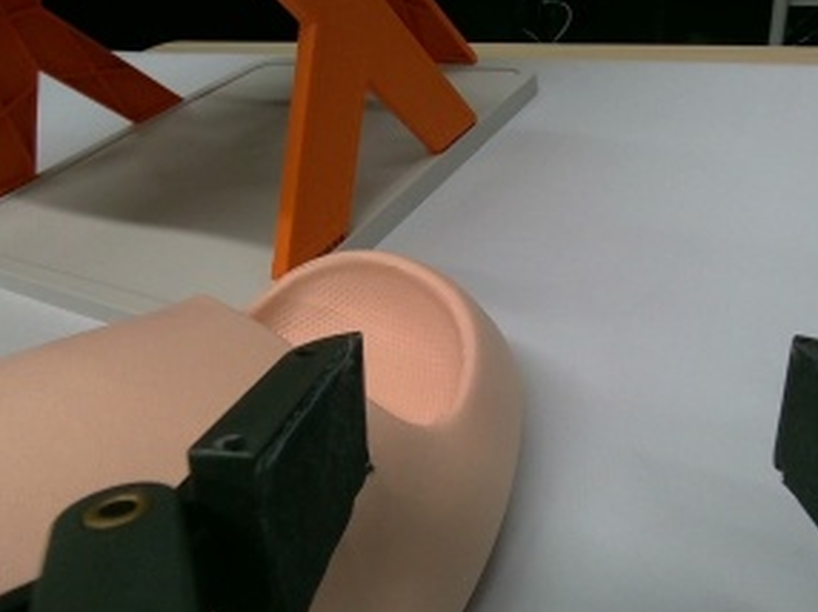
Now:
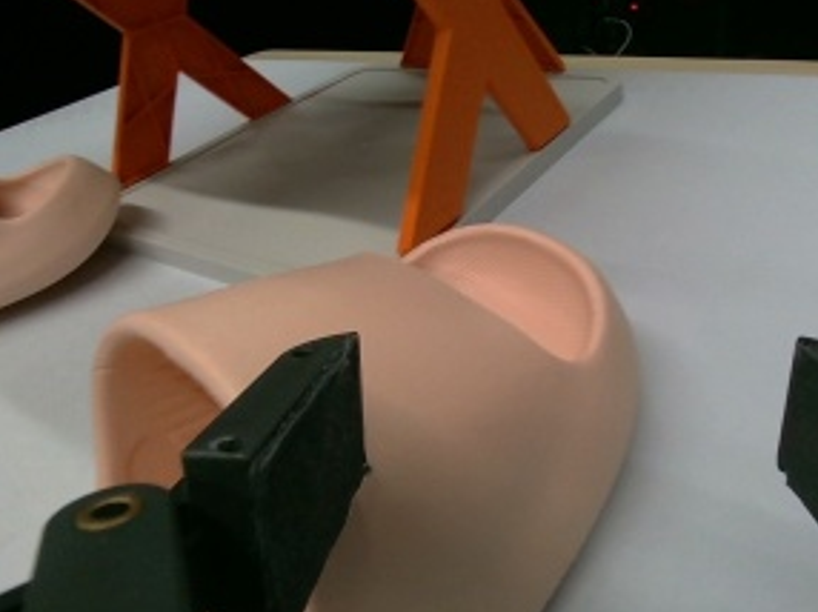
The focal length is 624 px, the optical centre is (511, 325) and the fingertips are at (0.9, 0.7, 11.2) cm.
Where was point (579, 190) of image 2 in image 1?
[484, 195]
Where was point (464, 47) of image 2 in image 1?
[336, 42]
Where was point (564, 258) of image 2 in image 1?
[436, 290]
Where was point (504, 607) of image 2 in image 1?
out of view
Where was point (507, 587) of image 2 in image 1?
out of view
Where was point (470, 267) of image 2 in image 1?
[339, 299]
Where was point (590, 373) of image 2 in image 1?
[455, 432]
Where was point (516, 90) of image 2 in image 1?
[406, 87]
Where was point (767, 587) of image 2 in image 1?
out of view
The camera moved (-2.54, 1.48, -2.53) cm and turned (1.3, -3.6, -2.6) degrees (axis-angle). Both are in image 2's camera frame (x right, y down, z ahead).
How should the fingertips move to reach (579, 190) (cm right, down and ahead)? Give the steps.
Same point in image 1: (484, 195)
Lens distortion: small
Corrected for the turn = (484, 195) rotated by (-1.3, 3.6, 2.6) degrees = (529, 210)
Disparity in x = 529 - 579 = -50 px
Pixels from centre = 529 - 511 = 18 px
Depth = (focal length * move right - pixels from centre * move ahead) / disparity = (624 * (-2.54) - 18 * (-2.53)) / (-50) = (-1584.96 - (-45.54)) / (-50) = -1539.42 / (-50) = 30.8 cm
Right of the camera = (x - centre x) * depth / focal length = (579 - 511) * 30.8 / 624 = 3.4 cm
Down from the camera = (y - centre y) * depth / focal length = (190 - 325) * 30.8 / 624 = -6.7 cm
Offset = (right, down, depth) - fingertips = (3.4, -6.7, 30.8) - (0.9, 0.7, 11.2) = (2.5, -7.4, 19.6) cm
Would closing now pinch that exact spot? no
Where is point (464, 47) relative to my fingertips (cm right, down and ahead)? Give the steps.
Same point in image 1: (336, 42)
Lens distortion: small
Corrected for the turn = (336, 42) rotated by (-1.3, 3.6, 2.6) degrees = (391, 56)
Disparity in x = 391 - 464 = -73 px
Pixels from centre = 391 - 511 = -120 px
Depth = (focal length * move right - pixels from centre * move ahead) / disparity = (624 * (-2.54) - (-120) * (-2.53)) / (-73) = (-1584.96 - 303.6) / (-73) = -1888.56 / (-73) = 25.9 cm
Right of the camera = (x - centre x) * depth / focal length = (464 - 511) * 25.9 / 624 = -2.0 cm
Down from the camera = (y - centre y) * depth / focal length = (47 - 325) * 25.9 / 624 = -11.5 cm
Offset = (right, down, depth) - fingertips = (-2.0, -11.5, 25.9) - (0.9, 0.7, 11.2) = (-2.9, -12.2, 14.7) cm
Would closing now pinch that exact spot? no
